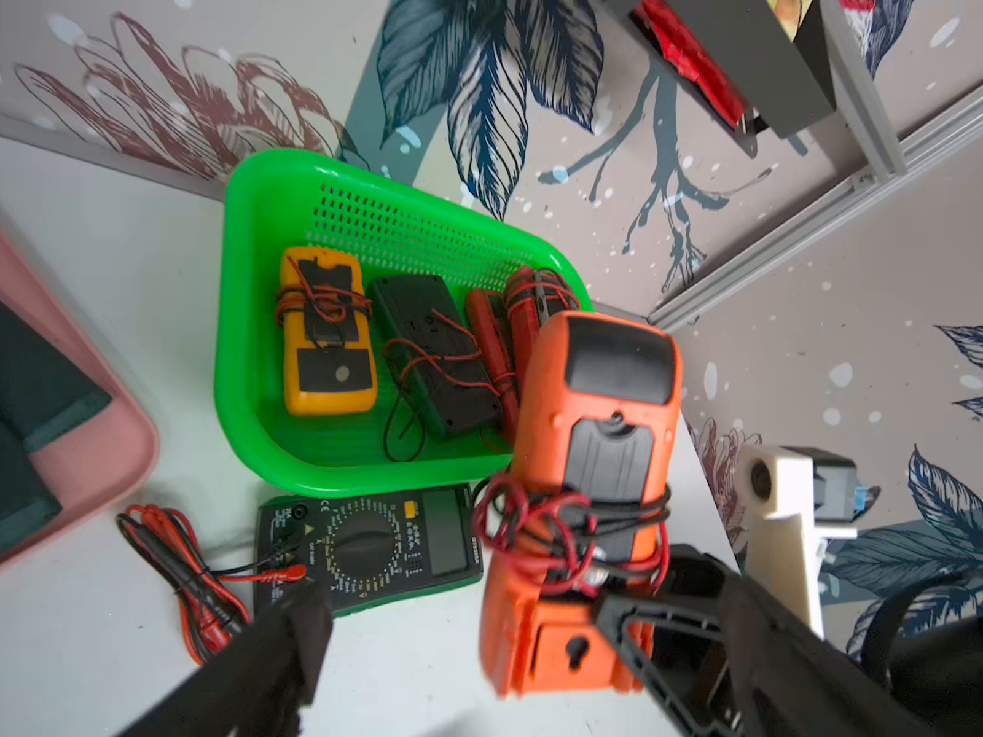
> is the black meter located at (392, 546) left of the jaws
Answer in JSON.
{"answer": true}
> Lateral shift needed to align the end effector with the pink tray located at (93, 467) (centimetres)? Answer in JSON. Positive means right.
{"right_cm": -26.4}
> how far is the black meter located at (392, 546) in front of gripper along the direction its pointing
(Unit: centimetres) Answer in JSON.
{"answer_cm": 16.2}
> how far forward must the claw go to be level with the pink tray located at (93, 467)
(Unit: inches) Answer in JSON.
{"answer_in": 5.3}
